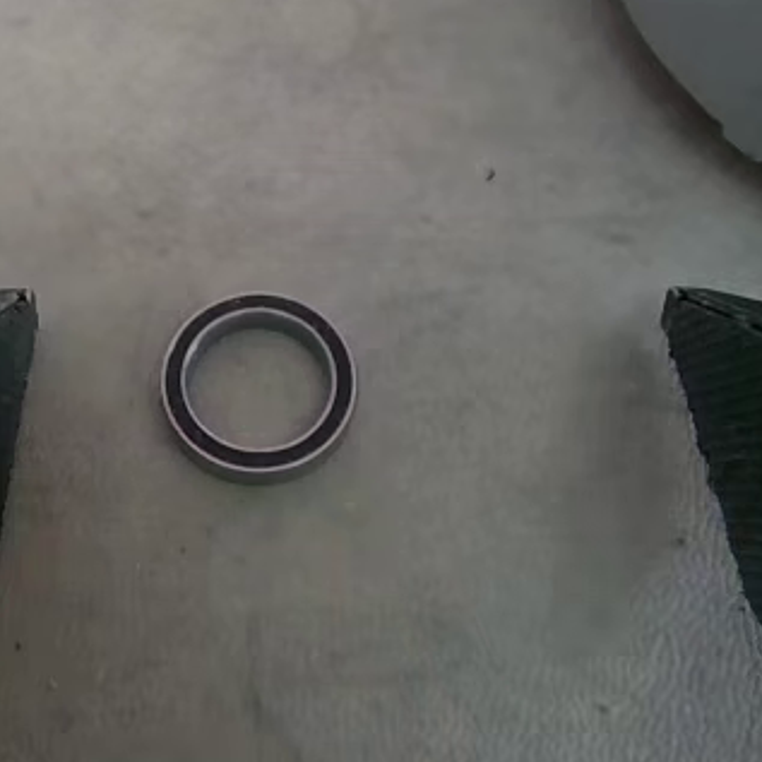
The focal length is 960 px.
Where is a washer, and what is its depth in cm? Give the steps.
Location: (253, 311)
Opposite edges: (162, 388), (354, 388)
Apparent size = 354 - 162 = 192 px
Actual size ≈ 2.0 cm
Depth = focal length * actual size / apparent size = 960 * 2.0 / 192 = 10.0 cm
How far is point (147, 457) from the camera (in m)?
0.097
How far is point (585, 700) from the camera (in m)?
0.086
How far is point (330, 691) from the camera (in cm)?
8.6
